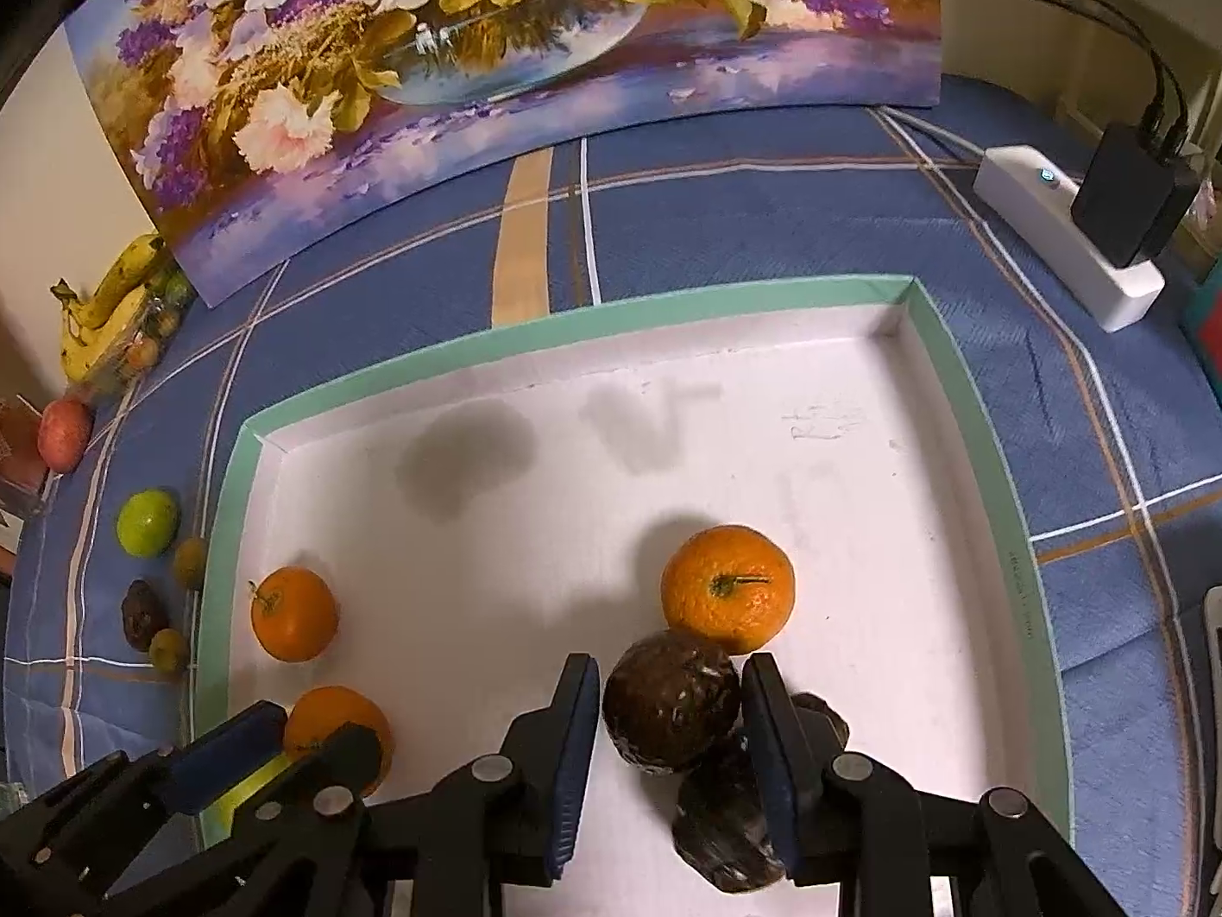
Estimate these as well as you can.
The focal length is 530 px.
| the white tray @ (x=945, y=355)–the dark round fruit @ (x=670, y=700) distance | 13.9 cm. |
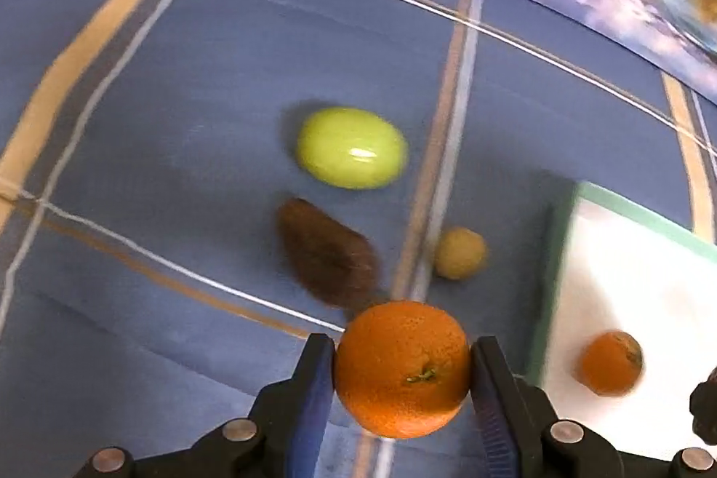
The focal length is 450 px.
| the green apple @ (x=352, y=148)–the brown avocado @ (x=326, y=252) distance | 5.0 cm. |
